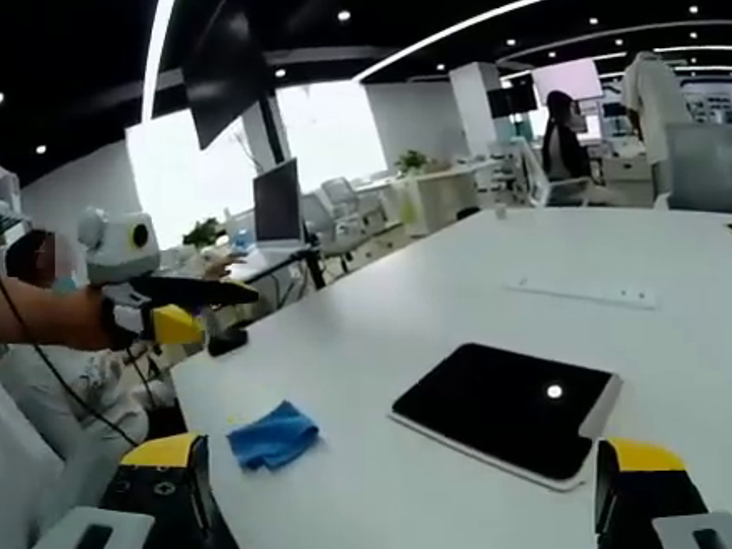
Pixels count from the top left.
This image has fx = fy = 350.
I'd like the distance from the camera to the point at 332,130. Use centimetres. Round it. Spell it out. five hundred ten centimetres
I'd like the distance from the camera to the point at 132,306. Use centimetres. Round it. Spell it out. twenty-four centimetres
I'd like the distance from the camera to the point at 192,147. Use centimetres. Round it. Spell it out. three hundred ninety-three centimetres
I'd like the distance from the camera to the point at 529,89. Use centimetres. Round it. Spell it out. three hundred twenty-six centimetres
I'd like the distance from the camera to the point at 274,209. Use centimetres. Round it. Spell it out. one hundred four centimetres
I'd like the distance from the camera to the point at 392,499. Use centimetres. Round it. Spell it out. twenty-six centimetres
